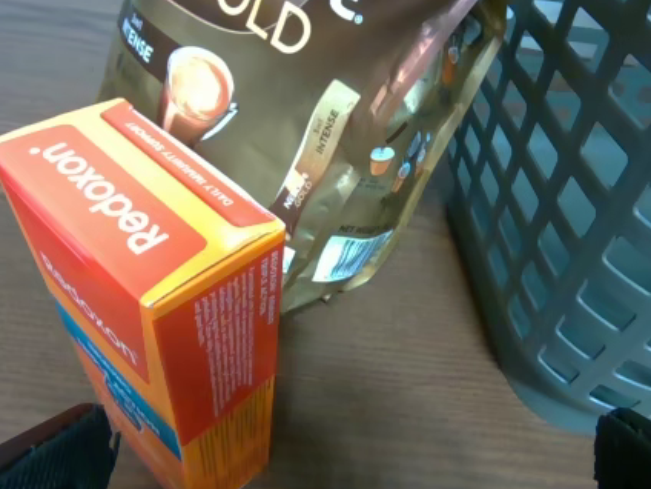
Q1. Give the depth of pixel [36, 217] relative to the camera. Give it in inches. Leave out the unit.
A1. 4.6

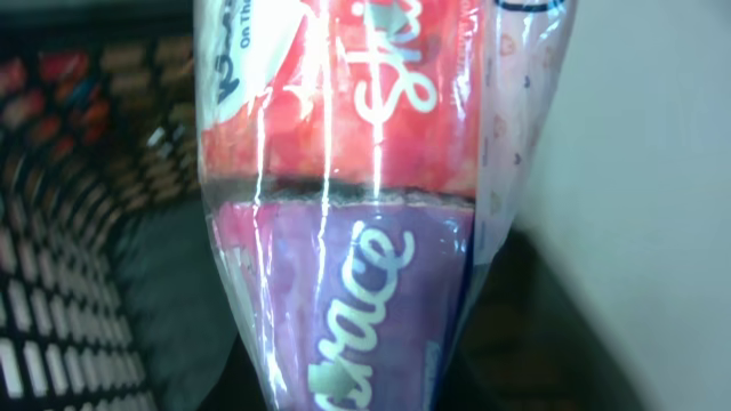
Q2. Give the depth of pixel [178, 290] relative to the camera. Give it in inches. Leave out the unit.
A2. 15.5

